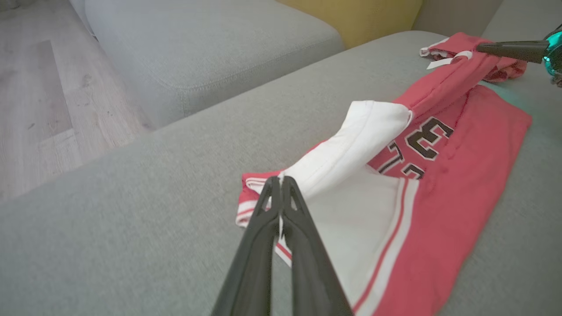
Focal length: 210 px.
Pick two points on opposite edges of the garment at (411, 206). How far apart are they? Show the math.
Real size ≈ 15.9 cm
Edge pixels: (348, 111), (456, 274)
Apparent size = sqrt((456 - 348)^2 + (274 - 111)^2) = 196 px
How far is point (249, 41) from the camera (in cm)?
51.3
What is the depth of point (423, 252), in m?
0.175
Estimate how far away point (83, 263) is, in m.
0.179
